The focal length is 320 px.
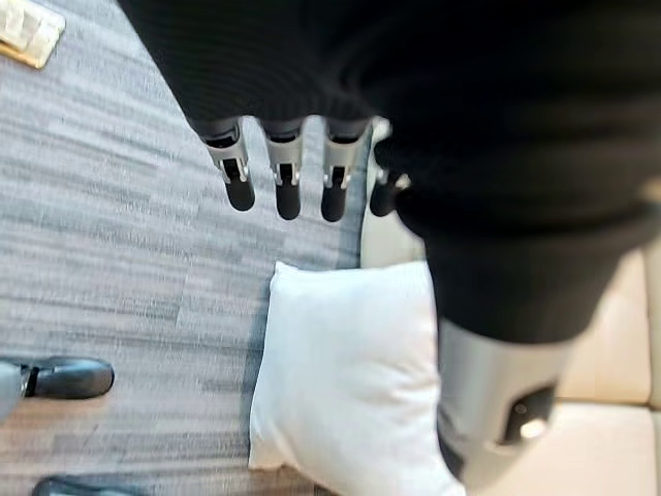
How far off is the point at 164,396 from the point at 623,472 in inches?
31.28

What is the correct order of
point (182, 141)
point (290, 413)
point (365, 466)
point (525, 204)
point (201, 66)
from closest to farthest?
point (525, 204) < point (201, 66) < point (365, 466) < point (290, 413) < point (182, 141)

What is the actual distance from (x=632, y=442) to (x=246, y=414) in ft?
2.23

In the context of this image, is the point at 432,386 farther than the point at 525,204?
Yes

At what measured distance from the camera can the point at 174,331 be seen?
1.900ft

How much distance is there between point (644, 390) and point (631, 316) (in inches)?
4.90

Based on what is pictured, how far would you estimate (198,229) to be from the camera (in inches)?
24.54

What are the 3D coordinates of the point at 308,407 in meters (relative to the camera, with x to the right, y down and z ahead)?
(-0.043, 0.221, 0.503)

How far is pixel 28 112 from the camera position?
0.51 meters

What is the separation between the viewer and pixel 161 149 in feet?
1.99

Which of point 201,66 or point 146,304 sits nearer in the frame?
point 201,66

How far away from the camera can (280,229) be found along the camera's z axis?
27.97 inches

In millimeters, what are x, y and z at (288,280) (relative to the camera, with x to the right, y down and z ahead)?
(-95, 28, 648)

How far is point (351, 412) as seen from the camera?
45.5 cm

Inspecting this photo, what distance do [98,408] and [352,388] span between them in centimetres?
40.8

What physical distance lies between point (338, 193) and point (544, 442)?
0.57 metres

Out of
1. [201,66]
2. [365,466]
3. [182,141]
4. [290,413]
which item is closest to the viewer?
[201,66]

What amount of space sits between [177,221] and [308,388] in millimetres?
389

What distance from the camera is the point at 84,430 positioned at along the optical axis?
1.636ft

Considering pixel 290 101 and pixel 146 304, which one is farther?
pixel 146 304

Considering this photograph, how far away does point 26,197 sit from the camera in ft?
1.63

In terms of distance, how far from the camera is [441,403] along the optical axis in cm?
6.8

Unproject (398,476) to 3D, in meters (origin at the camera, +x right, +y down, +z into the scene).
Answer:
(0.081, 0.272, 0.415)
